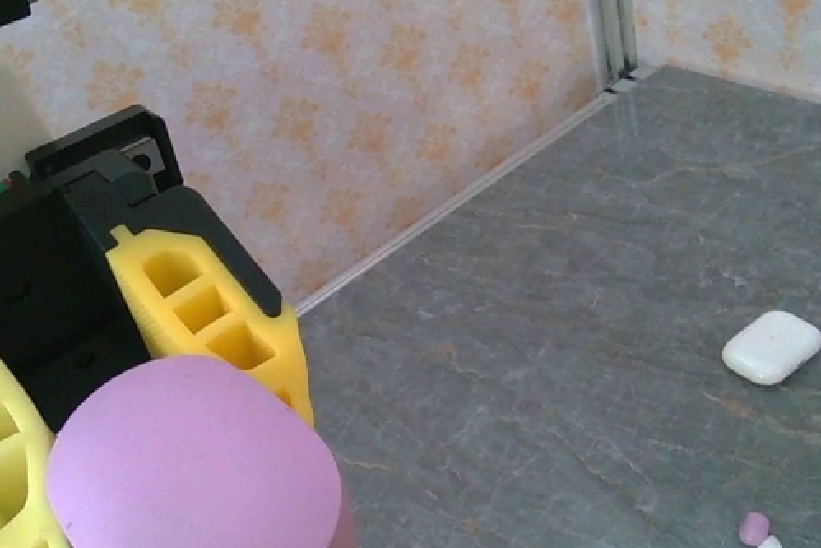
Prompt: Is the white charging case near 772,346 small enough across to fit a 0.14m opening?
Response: Yep.

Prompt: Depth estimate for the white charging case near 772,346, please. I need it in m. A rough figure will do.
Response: 0.45

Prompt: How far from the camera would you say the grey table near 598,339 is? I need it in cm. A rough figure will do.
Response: 54

